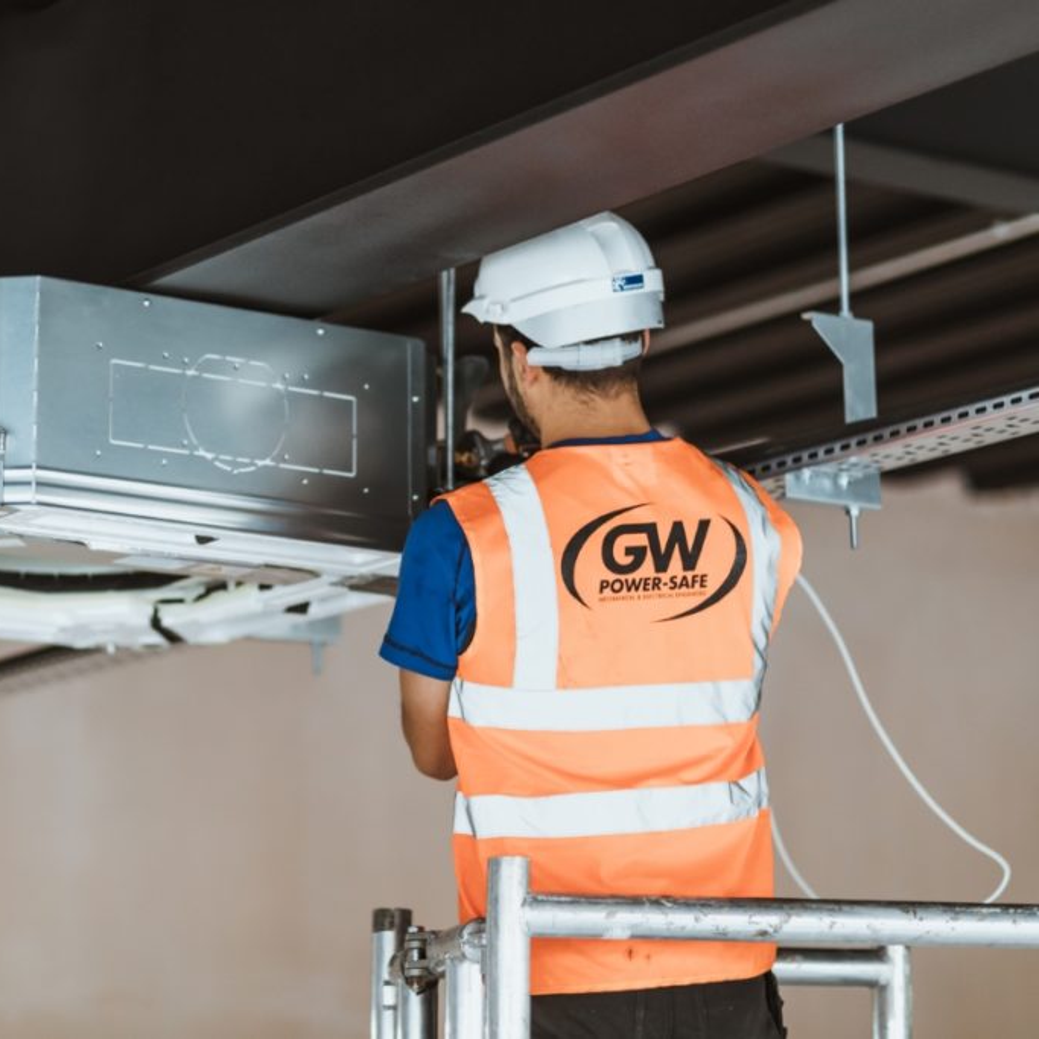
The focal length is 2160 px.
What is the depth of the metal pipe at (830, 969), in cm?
299.4
